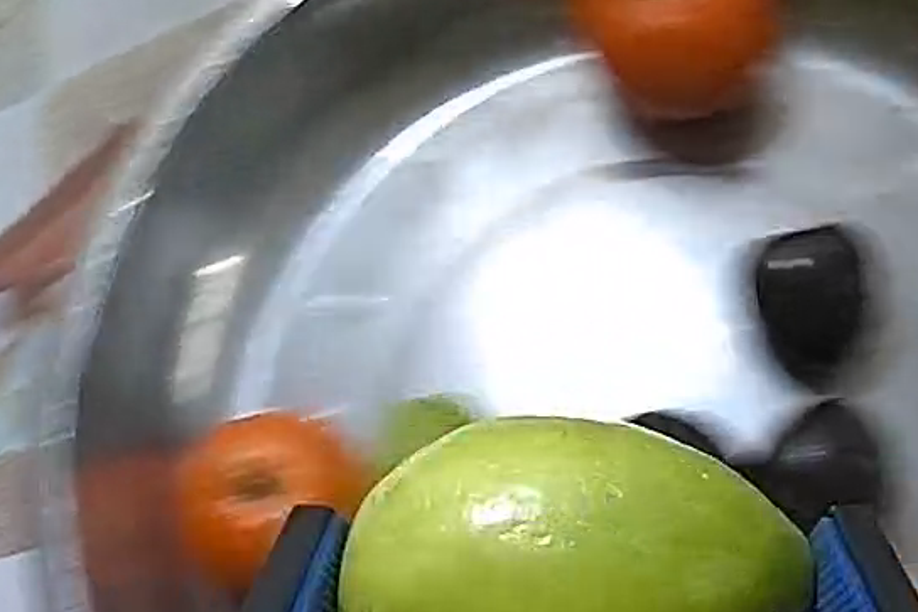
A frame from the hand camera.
Q1. In a mirror-image copy of the picture, is the orange located at (675,5) farther right than the dark cherry located at (815,272)?
A1. Yes

Q2. Treated as a south-up map, would the dark cherry located at (815,272) lie to the north of the orange located at (675,5)?
A2. Yes

Q3. If a sensor reports each object's distance from the lens in meters, which reading would be higher, the dark cherry located at (815,272) or the green fruit located at (544,584)?
A3. The dark cherry

Q4. Which direction, left or right in the image, do you nudge the dark cherry located at (815,272) to move it farther from the orange located at (675,5)?
A4. Right

